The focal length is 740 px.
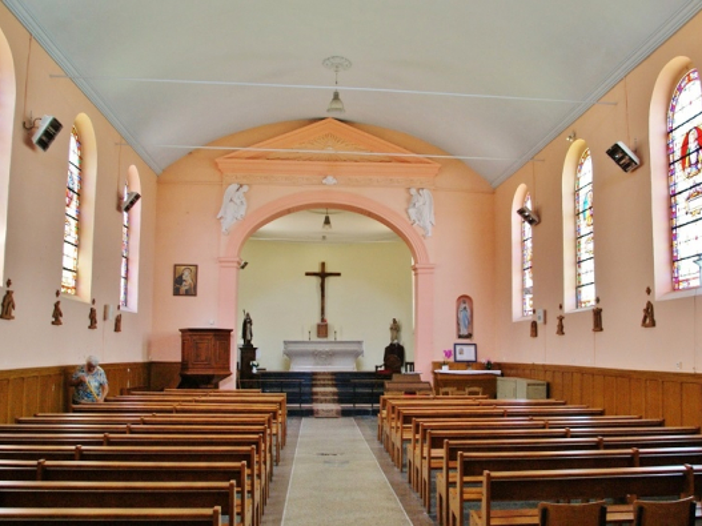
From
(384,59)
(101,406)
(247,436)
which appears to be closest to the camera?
(247,436)

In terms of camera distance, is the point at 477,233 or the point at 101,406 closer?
the point at 101,406

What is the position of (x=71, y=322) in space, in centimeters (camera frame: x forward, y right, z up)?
(1034, -383, -82)

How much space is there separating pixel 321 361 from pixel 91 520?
1798 cm

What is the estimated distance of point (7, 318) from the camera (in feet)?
27.1

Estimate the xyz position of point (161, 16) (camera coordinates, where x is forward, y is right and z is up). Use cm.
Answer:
(950, -239, 312)

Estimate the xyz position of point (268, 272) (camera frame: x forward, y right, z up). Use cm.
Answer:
(2374, -263, -30)

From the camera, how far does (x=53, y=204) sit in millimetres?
9734

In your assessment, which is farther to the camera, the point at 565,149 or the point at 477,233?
the point at 477,233

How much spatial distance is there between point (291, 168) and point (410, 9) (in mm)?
6329

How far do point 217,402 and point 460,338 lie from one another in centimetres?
700

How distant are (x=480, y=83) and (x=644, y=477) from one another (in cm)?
819

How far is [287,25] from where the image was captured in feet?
34.6

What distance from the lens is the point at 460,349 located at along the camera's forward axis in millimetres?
15404

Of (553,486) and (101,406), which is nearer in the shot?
(553,486)

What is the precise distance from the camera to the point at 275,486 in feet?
25.3

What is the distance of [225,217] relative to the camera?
15.4 metres

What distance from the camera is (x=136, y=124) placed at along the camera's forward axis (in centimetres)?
1258

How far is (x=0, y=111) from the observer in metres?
8.40

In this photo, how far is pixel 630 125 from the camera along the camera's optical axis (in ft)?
31.0

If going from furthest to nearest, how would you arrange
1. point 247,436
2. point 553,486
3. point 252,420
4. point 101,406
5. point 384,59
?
1. point 384,59
2. point 101,406
3. point 252,420
4. point 247,436
5. point 553,486

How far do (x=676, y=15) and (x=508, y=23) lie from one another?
84.2 inches

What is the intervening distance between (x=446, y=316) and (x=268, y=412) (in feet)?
24.8
